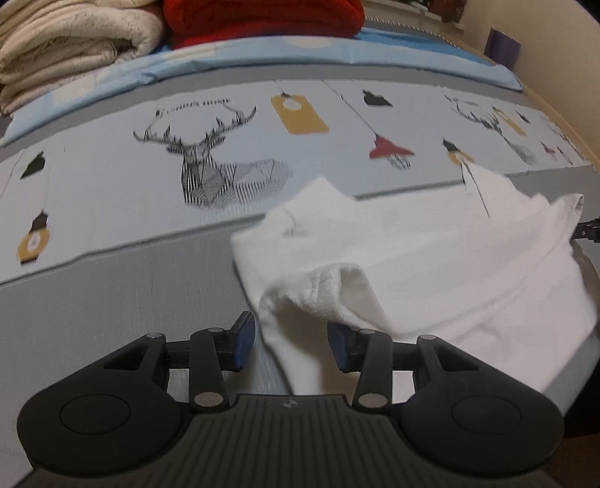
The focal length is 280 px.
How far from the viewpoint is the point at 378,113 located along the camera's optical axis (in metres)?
0.42

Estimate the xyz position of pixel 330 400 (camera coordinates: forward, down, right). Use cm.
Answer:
(6.1, 3.6, 0.9)

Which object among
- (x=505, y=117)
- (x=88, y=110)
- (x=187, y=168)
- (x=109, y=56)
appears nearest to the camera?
(x=187, y=168)

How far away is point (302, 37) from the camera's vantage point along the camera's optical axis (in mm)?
593

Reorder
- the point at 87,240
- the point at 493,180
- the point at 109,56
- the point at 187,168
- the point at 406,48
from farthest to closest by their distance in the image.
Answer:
the point at 406,48 > the point at 109,56 > the point at 493,180 > the point at 187,168 > the point at 87,240

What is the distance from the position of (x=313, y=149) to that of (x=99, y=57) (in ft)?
2.10

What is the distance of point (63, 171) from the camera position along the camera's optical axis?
297mm

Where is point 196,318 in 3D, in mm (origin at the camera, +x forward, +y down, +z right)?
(216, 55, -79)

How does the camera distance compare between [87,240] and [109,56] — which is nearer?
[87,240]

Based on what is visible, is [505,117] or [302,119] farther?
[505,117]

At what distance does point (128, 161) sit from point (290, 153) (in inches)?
8.53

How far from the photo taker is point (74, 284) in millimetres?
215

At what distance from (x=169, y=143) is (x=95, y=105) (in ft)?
0.95

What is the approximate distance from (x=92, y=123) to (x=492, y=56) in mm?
1824

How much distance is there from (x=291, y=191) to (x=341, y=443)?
272mm

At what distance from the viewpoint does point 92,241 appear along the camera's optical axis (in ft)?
0.80

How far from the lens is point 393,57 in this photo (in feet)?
1.99

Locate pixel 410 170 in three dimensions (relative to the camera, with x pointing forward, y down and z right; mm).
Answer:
(340, -108, 157)

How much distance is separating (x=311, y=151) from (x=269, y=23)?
556 mm

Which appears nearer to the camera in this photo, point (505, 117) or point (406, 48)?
point (505, 117)

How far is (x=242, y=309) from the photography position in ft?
0.73

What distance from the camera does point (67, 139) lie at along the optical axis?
341 mm

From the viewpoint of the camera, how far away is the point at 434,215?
0.961 ft
